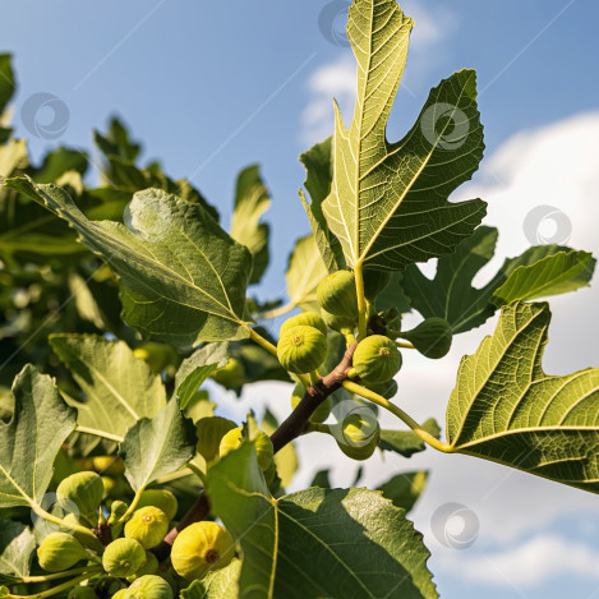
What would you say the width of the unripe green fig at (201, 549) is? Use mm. 29 mm
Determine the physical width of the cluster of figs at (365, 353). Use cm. 7.9 cm
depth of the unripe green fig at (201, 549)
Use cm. 39.9 cm
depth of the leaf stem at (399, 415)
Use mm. 416 mm
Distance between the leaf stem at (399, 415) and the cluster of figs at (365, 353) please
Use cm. 3.3 cm
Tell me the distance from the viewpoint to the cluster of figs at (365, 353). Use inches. 16.3 in
